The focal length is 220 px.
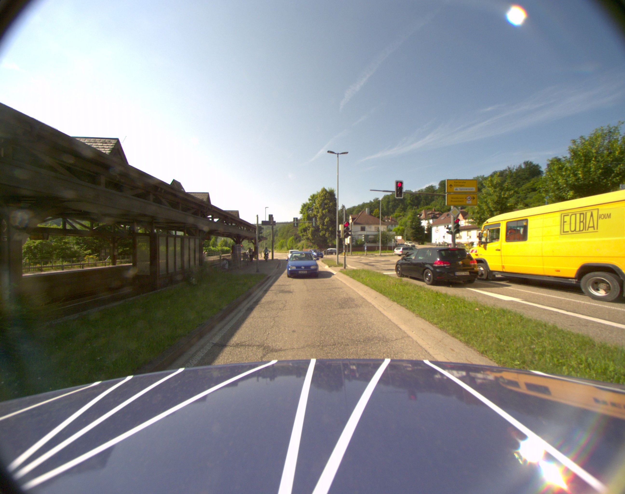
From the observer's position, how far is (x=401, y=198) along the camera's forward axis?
16261 millimetres

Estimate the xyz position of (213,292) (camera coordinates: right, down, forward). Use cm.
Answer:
(-338, 146, 739)

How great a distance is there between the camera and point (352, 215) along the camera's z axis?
65.8 meters

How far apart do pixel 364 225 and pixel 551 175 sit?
47.2 m

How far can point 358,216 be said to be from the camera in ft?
215

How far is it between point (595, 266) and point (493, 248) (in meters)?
3.05

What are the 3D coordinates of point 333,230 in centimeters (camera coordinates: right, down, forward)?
(488, -471, 5446)

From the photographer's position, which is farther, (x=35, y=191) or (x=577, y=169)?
(x=577, y=169)

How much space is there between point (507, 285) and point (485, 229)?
2364mm

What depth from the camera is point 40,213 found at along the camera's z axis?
5.10m

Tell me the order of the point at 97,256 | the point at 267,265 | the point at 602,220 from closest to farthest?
the point at 602,220 < the point at 267,265 < the point at 97,256

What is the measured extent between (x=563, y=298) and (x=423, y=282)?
416cm

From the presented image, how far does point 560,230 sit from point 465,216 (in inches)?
2405

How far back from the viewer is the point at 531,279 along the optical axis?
740 cm

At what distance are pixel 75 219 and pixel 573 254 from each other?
15.2m

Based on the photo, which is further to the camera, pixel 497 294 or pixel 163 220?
pixel 163 220

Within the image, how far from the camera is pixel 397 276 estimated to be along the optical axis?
1100 cm

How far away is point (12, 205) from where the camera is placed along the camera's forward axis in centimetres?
494

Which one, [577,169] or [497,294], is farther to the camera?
[577,169]

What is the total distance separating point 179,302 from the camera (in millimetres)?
6732

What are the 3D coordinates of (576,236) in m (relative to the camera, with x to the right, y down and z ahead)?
(7.19, -0.36, 6.01)

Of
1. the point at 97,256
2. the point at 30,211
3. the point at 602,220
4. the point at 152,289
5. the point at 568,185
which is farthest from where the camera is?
the point at 97,256

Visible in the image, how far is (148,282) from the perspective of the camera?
825 centimetres
